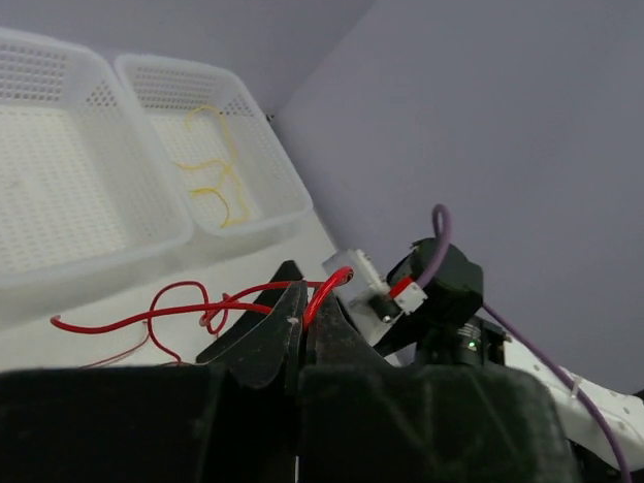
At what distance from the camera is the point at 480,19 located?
71.1cm

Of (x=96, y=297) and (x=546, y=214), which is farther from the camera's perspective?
(x=546, y=214)

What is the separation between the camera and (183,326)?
0.600 meters

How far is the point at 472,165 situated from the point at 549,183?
0.454 feet

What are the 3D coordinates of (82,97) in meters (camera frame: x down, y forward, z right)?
(-0.224, 0.630, -0.374)

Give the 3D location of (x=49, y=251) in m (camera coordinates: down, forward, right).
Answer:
(0.013, 0.523, -0.354)

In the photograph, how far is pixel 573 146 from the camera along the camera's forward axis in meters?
0.658

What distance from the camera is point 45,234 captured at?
0.530 metres

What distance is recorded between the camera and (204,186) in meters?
0.757

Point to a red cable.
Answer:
(329, 286)

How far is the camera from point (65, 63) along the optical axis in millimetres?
592

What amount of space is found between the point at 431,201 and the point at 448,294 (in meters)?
0.528

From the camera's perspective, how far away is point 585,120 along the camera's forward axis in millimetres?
641

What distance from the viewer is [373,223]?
91.9cm

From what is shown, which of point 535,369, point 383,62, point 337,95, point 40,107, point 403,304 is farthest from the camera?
point 337,95

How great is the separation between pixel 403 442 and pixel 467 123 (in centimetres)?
81.1

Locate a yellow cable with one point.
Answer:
(221,180)

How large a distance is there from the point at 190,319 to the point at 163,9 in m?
0.476

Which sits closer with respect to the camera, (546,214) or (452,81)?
(546,214)
